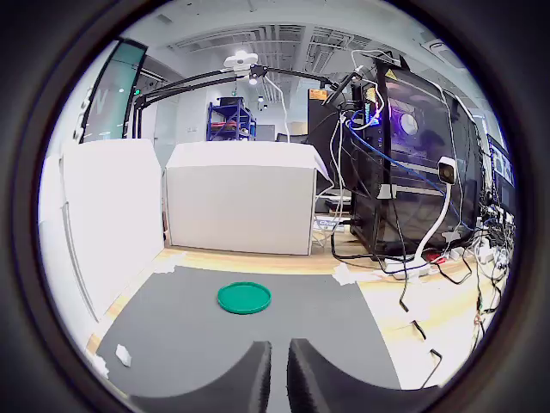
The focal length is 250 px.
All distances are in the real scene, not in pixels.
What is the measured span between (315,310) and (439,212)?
41.5cm

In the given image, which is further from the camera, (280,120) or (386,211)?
(280,120)

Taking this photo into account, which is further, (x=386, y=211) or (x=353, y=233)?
(x=353, y=233)

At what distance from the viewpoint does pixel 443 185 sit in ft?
1.506

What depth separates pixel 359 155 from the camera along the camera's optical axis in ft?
1.899

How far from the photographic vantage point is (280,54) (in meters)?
3.496

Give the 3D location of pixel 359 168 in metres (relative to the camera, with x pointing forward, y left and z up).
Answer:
(0.594, -0.212, 0.117)

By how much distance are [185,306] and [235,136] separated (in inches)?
167.49

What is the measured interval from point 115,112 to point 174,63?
1402 mm

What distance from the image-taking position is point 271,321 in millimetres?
310

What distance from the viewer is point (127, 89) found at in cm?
191.6

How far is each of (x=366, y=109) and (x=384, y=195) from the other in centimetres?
22.9

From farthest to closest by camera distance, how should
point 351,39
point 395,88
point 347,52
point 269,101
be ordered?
point 269,101 → point 347,52 → point 351,39 → point 395,88

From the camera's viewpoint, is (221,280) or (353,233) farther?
(353,233)

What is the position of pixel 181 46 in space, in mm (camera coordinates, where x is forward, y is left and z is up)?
(2496, 1575, 2741)

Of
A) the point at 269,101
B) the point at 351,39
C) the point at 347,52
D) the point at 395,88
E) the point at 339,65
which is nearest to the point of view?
the point at 395,88

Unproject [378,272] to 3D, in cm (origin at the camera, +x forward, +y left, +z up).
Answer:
(44.7, -20.7, -12.1)

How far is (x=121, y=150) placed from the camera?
1.058 feet

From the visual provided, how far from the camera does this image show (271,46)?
10.165 feet

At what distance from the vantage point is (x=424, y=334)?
8.89 inches

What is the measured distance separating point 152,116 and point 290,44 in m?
2.651

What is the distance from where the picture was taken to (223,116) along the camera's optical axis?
4.190 meters

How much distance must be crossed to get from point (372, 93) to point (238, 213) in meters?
0.420
